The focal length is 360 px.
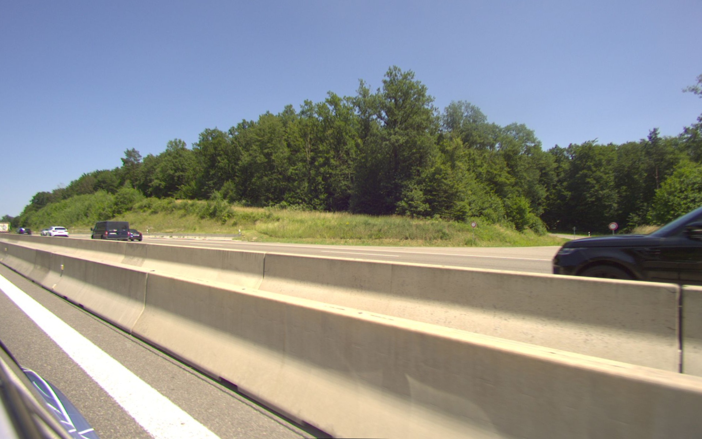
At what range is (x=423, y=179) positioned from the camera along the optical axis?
49355mm

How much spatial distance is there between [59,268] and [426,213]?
42.7m

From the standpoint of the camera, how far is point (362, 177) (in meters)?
55.6

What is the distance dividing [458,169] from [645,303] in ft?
155

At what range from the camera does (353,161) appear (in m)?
61.6

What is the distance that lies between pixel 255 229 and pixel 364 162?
1892 cm

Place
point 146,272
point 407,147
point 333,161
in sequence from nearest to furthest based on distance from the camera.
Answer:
point 146,272 → point 407,147 → point 333,161

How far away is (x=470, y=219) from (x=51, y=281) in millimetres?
44492

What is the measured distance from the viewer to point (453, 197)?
4675cm

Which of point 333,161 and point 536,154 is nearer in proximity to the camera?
point 333,161

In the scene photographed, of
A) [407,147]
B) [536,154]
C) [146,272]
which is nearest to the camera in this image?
[146,272]

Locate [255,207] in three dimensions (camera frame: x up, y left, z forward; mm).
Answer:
(2058, 18455, 74334)

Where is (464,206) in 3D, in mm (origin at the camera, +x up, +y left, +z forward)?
(1383, -14834, 45358)

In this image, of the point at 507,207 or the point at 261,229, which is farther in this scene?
the point at 507,207

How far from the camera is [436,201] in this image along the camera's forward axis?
47229 millimetres

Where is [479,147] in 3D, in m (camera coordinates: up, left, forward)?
(11.93, -23.49, 63.84)

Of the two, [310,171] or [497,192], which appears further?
[310,171]

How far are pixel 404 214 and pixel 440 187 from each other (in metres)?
6.12

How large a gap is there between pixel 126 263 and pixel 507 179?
57999 mm

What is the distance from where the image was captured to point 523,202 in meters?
56.4

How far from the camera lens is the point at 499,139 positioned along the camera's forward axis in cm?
6997

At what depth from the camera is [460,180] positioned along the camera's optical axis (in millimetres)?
46765

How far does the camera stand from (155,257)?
34.3 feet
